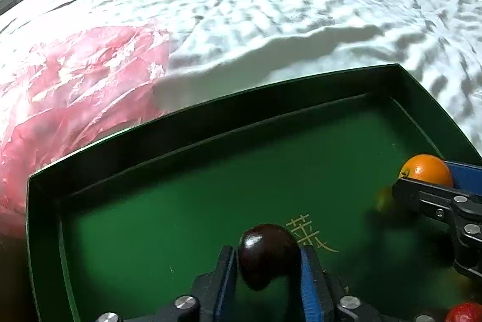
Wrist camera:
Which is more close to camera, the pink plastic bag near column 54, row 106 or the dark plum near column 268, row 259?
The dark plum.

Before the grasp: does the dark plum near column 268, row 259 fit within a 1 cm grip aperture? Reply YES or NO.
NO.

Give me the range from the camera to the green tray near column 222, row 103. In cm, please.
14.9 cm.

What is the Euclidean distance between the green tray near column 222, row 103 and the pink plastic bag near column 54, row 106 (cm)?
14.2 cm.

